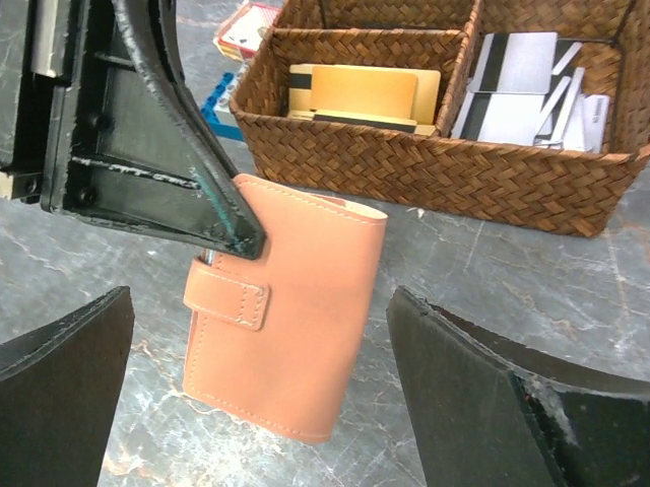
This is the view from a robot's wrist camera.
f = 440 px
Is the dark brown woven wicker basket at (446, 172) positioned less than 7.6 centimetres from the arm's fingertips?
No.
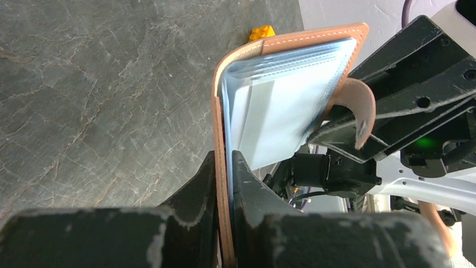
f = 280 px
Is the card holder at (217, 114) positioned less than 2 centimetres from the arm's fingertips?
No.
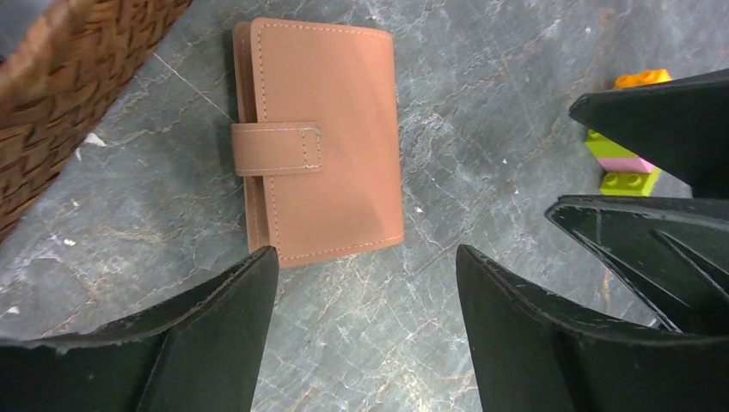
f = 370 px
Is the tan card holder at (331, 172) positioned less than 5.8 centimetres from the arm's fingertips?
Yes.
